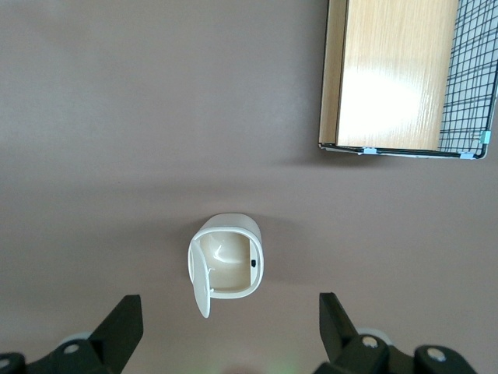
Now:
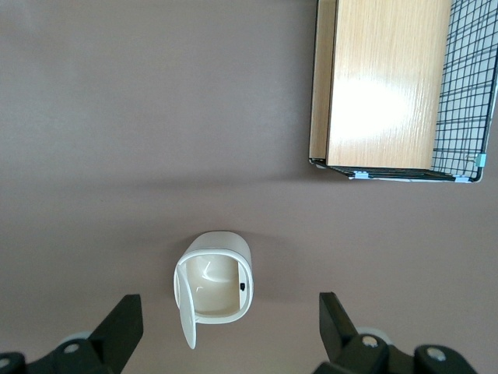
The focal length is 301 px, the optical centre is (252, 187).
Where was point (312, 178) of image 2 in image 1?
[321, 162]
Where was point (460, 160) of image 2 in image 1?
[465, 139]
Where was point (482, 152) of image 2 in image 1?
[486, 129]
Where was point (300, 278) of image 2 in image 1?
[309, 260]
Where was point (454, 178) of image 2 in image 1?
[459, 155]
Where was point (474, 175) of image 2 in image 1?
[478, 152]
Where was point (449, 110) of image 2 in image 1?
[456, 92]
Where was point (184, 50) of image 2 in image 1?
[199, 37]
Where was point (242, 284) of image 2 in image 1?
[253, 261]
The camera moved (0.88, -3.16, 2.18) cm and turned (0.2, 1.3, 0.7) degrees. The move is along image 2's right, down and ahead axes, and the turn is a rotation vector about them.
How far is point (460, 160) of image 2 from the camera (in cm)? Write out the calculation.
In image 1: (465, 139)
Lens distortion: small
Corrected for the turn = (465, 139) rotated by (-0.2, -1.3, -0.7) degrees = (454, 138)
Shift in y = 138 - 160 = -22 px
Pixels from centre = 138 - 187 = -49 px
Depth = (focal length * move down - pixels from centre * move ahead) / shift = (301 * (-3.16) - (-49) * 2.18) / (-22) = (-951.16 - (-106.82)) / (-22) = -844.34 / (-22) = 38.4 cm
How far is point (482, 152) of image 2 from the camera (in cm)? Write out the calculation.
In image 1: (486, 129)
Lens distortion: small
Corrected for the turn = (486, 129) rotated by (-0.2, -1.3, -0.7) degrees = (474, 128)
Shift in y = 128 - 152 = -24 px
Pixels from centre = 128 - 187 = -59 px
Depth = (focal length * move down - pixels from centre * move ahead) / shift = (301 * (-3.16) - (-59) * 2.18) / (-24) = (-951.16 - (-128.62)) / (-24) = -822.54 / (-24) = 34.3 cm
